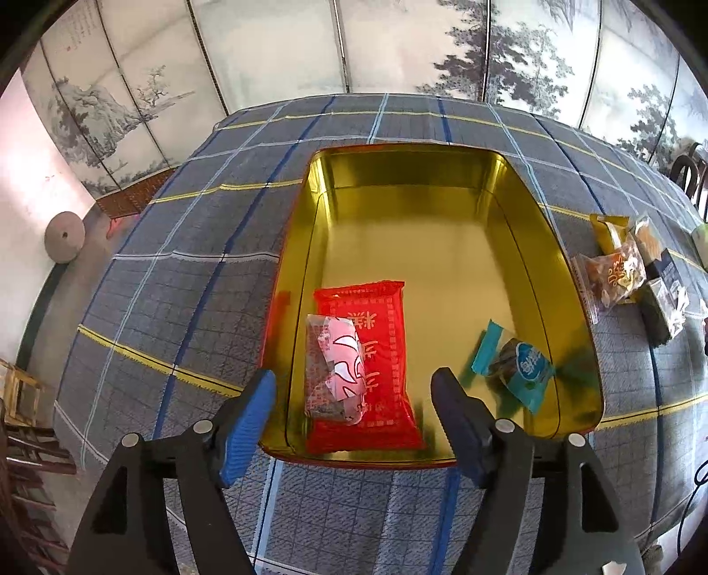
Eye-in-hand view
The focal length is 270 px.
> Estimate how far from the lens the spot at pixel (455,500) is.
11.6 cm.
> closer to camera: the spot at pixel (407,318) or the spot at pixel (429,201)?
The spot at pixel (407,318).
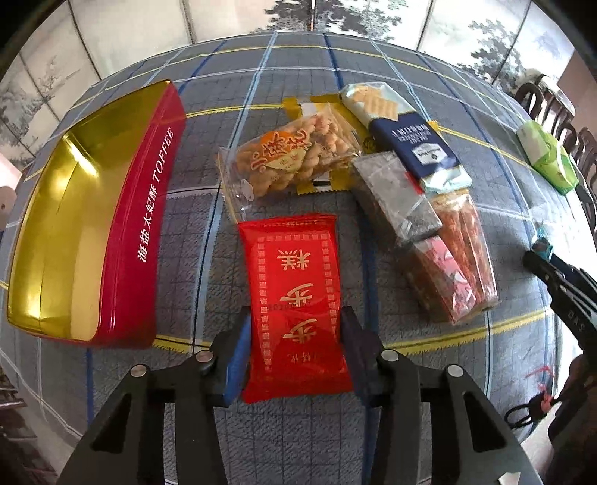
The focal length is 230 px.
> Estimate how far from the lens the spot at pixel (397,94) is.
15.1 cm.
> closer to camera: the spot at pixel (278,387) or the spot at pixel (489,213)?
The spot at pixel (278,387).
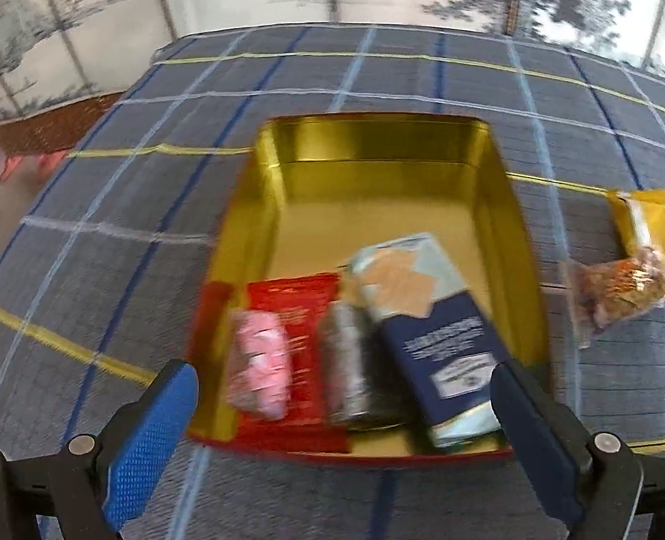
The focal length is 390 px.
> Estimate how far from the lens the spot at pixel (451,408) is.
15.0 cm.
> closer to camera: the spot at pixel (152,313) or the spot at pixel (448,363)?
The spot at pixel (448,363).
